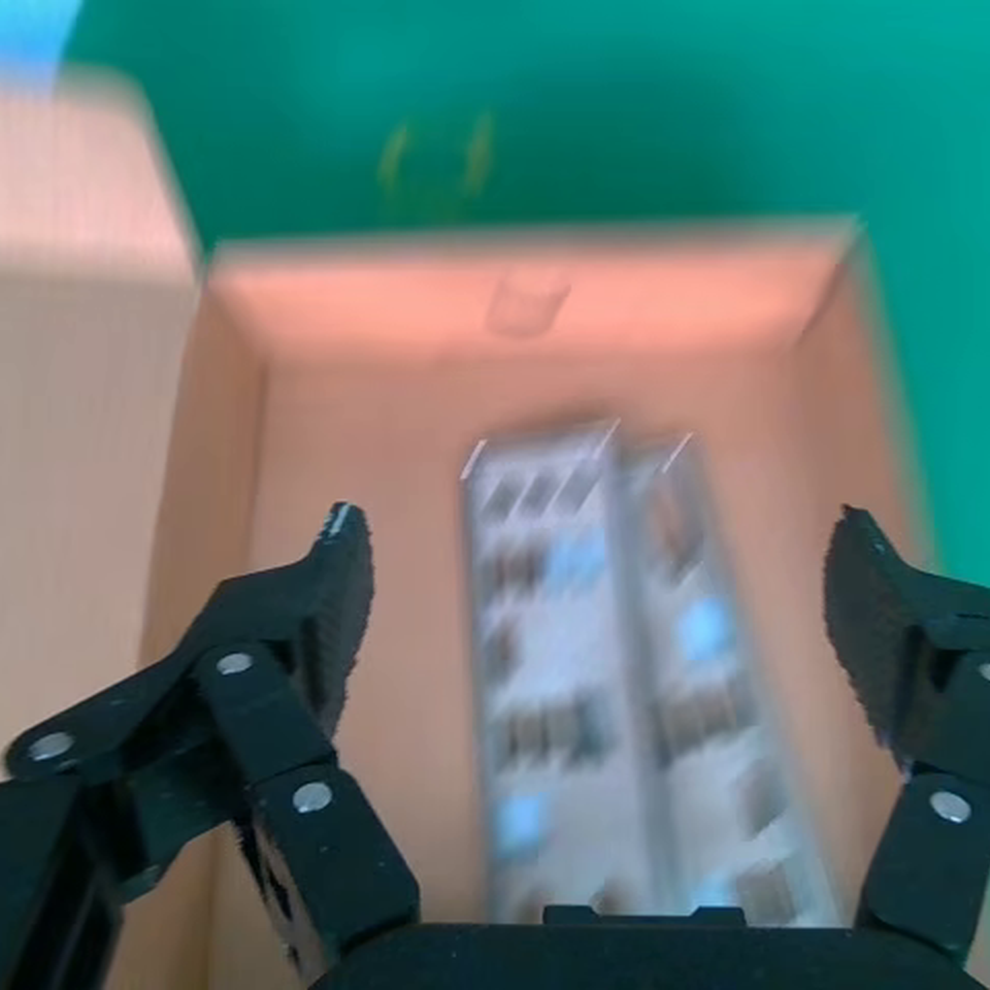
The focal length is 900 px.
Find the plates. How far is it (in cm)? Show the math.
Pixel: (537, 661)
Edge pixels: (474, 687), (759, 671)
Span in the image = √((759 - 474)² + (687 - 671)²) = 285 px
Physical span ≈ 7.7 cm
Depth = focal length × physical span / span in the image = 900 × 7.7 / 285 = 24.3 cm
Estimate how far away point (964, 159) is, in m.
0.325
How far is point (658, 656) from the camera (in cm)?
24.5
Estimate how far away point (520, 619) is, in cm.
24.9
